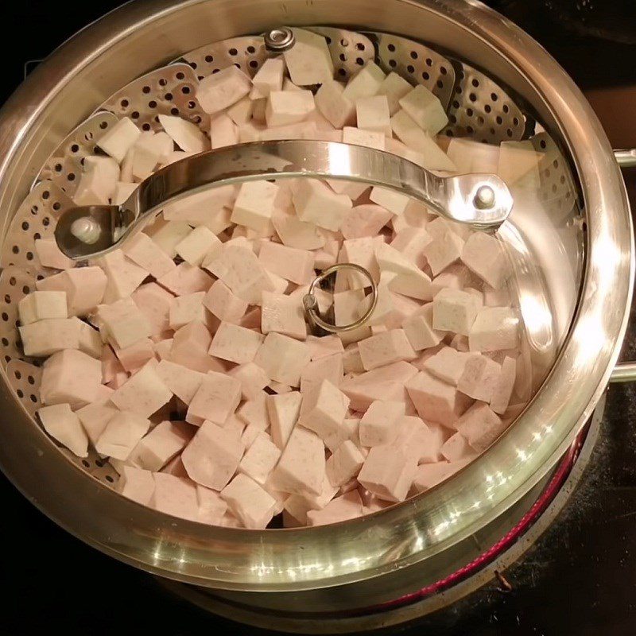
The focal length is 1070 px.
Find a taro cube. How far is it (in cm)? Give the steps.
Position in the image: (78, 288)
Endpoints: (36, 284), (105, 290)
Apparent span = √((105 − 36)² + (290 − 284)²) = 69 px
Actual span ≈ 3.2 cm
Distance = focal length × actual span ÷ apparent span = 1070 × 3.2 ÷ 69 = 49.6 cm
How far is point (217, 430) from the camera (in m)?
0.467
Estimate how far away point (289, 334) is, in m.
0.494
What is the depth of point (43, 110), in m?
0.477
